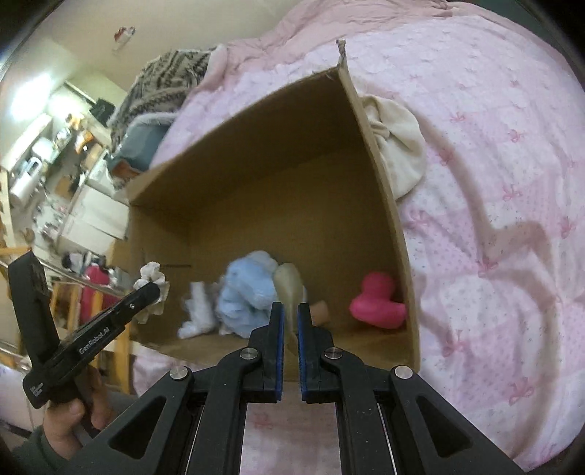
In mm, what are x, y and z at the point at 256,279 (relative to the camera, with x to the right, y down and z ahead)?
(-29, 22, 188)

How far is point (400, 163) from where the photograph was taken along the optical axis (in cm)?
20.6

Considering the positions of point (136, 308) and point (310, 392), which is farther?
point (136, 308)

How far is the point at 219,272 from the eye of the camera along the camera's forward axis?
0.280 meters

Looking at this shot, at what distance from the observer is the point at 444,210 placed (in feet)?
0.609

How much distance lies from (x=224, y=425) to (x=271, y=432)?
0.195m

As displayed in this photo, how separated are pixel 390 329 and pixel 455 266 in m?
0.087

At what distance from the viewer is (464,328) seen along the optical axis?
13.0 centimetres

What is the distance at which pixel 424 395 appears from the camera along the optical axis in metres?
0.053

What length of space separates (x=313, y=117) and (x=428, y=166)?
0.478ft

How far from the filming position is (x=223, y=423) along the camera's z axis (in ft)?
0.152

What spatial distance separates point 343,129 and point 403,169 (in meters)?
0.083

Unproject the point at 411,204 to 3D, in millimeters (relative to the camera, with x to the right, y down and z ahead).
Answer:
(125, -50, 204)

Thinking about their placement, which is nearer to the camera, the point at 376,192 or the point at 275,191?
the point at 376,192

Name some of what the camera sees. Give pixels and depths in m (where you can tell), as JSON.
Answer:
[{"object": "beige cloth", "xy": [289, 285]}, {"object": "pink bow-print cover", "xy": [494, 183]}, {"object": "cream cloth", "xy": [397, 146], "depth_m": 0.208}, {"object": "pink duck", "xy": [379, 301], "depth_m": 0.155}]

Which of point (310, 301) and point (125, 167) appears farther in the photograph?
point (125, 167)

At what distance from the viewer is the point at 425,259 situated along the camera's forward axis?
0.181 m

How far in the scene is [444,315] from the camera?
147mm
